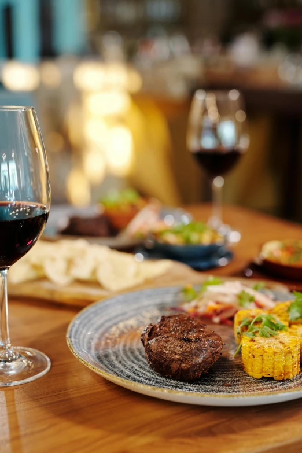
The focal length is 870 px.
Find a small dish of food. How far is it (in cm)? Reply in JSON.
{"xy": [188, 242], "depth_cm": 130.8}
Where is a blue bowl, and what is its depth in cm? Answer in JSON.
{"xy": [188, 251], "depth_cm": 128.3}
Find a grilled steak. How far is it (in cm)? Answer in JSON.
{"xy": [180, 346], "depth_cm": 88.7}
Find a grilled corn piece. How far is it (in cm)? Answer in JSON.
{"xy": [271, 356], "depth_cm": 87.5}
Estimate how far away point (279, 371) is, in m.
0.88
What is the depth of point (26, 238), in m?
0.92
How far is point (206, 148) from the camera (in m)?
1.46
